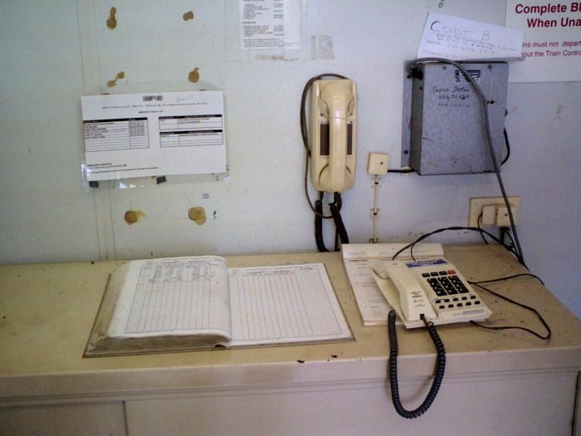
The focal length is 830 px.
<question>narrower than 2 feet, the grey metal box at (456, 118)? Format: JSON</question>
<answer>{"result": true}</answer>
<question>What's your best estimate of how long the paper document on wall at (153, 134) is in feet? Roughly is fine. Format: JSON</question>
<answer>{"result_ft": 1}</answer>
